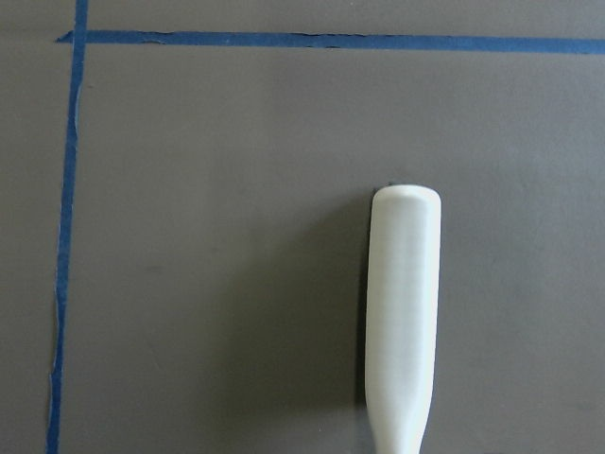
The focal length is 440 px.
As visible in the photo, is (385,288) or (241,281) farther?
(241,281)

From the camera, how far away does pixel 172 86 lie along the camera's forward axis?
1.059 ft

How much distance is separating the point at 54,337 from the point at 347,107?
279 mm

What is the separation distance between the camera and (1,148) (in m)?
0.335

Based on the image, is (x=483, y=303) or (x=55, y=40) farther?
(x=55, y=40)

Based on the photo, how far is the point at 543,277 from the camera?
300 millimetres

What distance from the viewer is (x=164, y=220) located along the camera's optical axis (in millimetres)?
324

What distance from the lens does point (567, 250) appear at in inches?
11.73

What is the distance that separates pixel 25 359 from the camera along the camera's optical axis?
0.334m

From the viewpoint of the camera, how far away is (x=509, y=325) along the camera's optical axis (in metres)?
0.302

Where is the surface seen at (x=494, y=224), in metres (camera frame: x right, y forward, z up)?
(0.132, 0.302, 0.001)

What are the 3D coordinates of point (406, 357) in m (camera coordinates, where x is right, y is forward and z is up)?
(0.062, 0.263, -0.080)

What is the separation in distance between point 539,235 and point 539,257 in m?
0.016

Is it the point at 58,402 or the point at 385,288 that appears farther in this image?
the point at 58,402

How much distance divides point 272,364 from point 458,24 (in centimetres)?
27.4

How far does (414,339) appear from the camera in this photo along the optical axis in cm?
26.4

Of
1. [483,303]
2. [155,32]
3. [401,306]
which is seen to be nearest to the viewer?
[401,306]

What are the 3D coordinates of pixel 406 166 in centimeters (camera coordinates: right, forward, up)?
(7.2, 30.7, 4.1)

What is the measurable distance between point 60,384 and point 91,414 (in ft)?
0.109

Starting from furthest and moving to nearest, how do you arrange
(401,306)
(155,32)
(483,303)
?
(155,32), (483,303), (401,306)

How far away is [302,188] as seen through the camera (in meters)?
0.314

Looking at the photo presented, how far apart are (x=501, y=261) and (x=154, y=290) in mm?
250

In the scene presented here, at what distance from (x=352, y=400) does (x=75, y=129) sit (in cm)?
28.7
